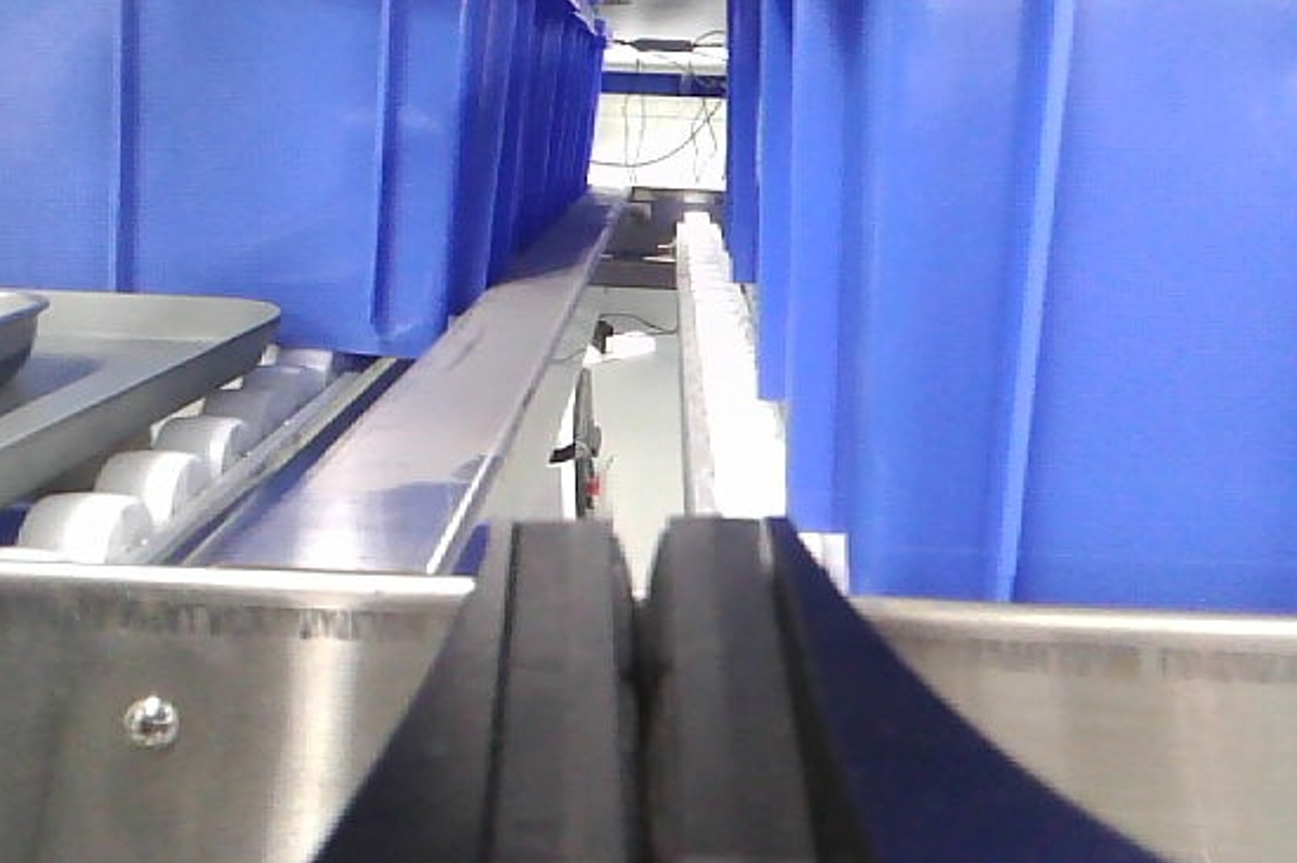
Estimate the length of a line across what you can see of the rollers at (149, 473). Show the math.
Physical size ≈ 2.2 cm
Opposite edges: (128, 452), (182, 506)
Size in the image = sqrt((182 - 128)^2 + (506 - 452)^2) = 76 px
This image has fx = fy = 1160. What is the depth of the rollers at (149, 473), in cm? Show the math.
Depth = focal length * physical size / size in the image = 1160 * 2.2 / 76 = 33.6 cm
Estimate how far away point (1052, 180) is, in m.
0.181
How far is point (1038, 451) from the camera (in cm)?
19.3
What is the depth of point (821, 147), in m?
0.224
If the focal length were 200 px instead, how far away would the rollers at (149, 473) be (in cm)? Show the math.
Depth = focal length * physical size / size in the image = 200 * 2.2 / 76 = 5.8 cm
